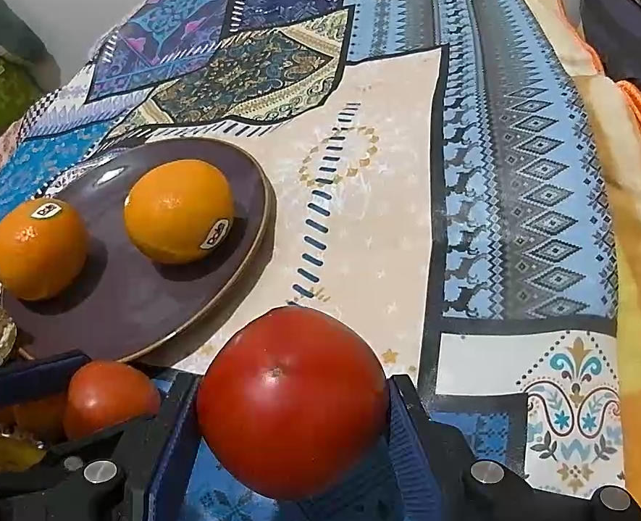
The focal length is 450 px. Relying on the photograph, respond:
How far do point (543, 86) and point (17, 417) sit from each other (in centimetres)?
33.2

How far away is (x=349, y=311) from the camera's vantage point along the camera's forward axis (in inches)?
8.00

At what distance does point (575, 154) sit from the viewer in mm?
191

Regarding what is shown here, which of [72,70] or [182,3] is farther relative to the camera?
[72,70]

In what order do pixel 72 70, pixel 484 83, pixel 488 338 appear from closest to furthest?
1. pixel 488 338
2. pixel 484 83
3. pixel 72 70

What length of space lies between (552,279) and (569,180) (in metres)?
0.052

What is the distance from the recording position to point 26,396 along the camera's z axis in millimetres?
162

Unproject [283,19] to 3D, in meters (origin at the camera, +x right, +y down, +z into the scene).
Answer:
(-0.038, -0.274, 0.456)

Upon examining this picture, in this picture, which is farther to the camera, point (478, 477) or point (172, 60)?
point (172, 60)

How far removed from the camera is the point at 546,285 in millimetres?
176

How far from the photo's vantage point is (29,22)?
4.142ft

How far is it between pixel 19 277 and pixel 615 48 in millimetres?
1486

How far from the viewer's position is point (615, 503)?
0.061 metres

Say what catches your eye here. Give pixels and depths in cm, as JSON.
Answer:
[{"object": "patterned tablecloth", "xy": [504, 175], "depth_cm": 20.5}, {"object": "plate", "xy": [157, 319], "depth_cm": 22.2}]

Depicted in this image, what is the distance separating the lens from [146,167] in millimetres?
312

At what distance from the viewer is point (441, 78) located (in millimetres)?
286

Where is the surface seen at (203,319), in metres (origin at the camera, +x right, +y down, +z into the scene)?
(-0.060, 0.030, 0.224)

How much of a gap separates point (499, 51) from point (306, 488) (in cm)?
31.3
